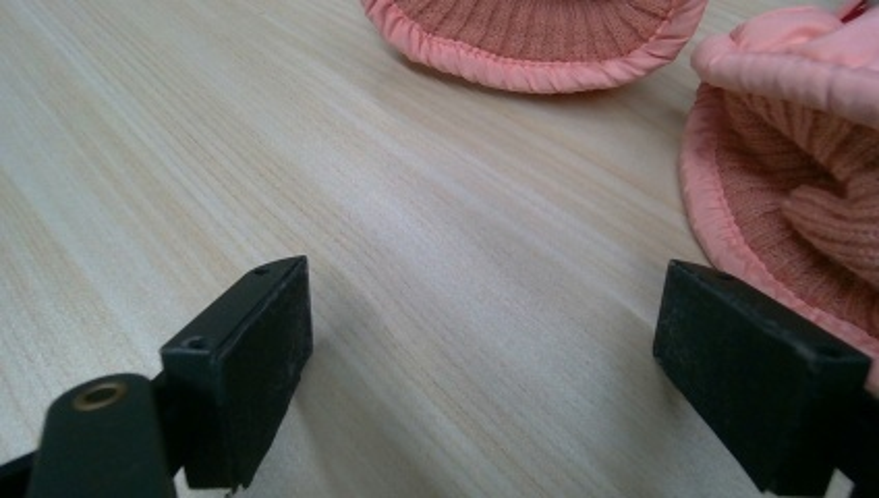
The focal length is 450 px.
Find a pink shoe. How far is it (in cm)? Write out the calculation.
Pixel: (560, 46)
Edges: (394, 46), (681, 46)
Apparent span = 681 - 394 = 287 px
Actual span ≈ 8.0 cm
Depth = focal length × actual span / apparent span = 450 × 8.0 / 287 = 12.5 cm
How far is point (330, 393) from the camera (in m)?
0.098
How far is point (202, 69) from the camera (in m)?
0.149
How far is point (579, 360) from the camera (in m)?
0.101
